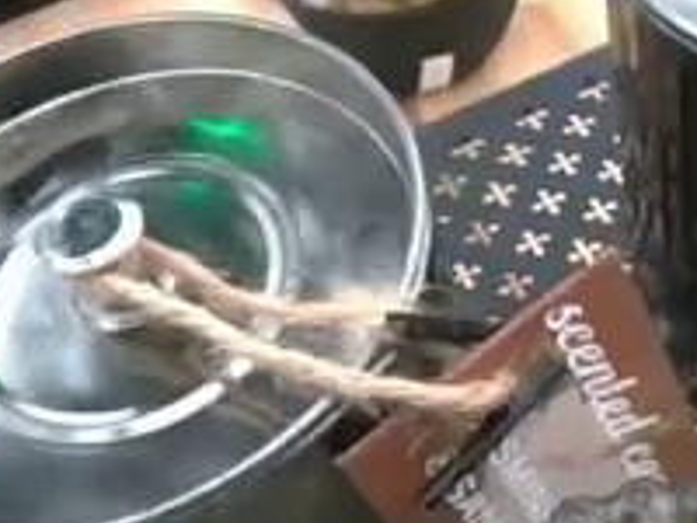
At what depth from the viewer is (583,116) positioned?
259 mm

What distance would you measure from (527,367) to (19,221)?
2.68 inches

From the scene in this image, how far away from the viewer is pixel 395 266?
133 millimetres

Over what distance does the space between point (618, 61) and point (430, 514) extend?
72 mm

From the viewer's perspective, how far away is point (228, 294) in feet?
0.42

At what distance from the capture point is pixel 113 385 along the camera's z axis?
13.1 cm

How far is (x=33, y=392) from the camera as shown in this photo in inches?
5.25

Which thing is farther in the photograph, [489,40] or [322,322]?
[489,40]

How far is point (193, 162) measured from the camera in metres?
0.15

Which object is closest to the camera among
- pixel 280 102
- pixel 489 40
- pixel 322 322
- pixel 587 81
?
pixel 322 322

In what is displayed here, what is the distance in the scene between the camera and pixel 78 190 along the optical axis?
0.15 metres

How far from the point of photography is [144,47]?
15.9 centimetres

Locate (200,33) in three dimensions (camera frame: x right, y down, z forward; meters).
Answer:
(-0.018, -0.029, 0.157)

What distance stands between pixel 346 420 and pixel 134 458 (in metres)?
0.02

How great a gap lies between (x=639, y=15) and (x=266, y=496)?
7.5 centimetres

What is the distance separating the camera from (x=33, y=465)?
0.416ft

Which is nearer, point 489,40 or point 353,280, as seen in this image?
point 353,280

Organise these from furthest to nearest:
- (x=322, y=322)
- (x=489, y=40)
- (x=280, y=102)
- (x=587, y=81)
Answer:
1. (x=489, y=40)
2. (x=587, y=81)
3. (x=280, y=102)
4. (x=322, y=322)

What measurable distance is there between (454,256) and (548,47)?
0.26 meters

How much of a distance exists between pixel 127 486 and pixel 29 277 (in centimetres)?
3.4

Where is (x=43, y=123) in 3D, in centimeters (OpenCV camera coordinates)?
(-3.8, -1.7, 15.8)

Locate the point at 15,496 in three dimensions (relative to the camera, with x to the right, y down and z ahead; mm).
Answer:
(-34, 25, 125)
